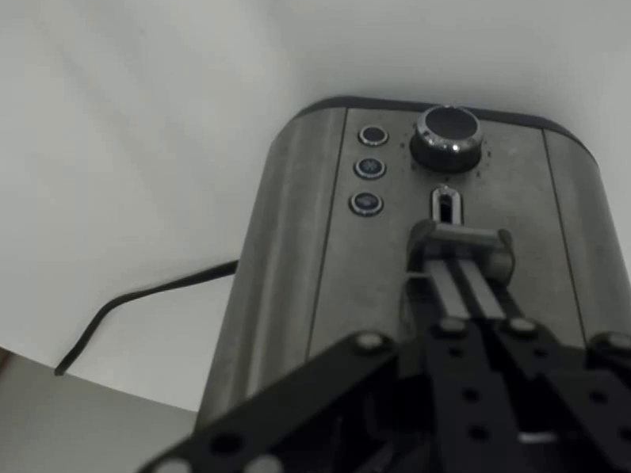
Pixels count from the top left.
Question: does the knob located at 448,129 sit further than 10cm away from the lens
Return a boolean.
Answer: true

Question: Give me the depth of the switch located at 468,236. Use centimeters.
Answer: 16.6cm

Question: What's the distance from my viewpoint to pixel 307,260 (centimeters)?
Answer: 18.5cm

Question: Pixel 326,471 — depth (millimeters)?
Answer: 107mm

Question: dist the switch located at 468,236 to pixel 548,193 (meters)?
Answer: 0.054m

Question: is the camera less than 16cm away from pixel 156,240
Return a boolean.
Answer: false

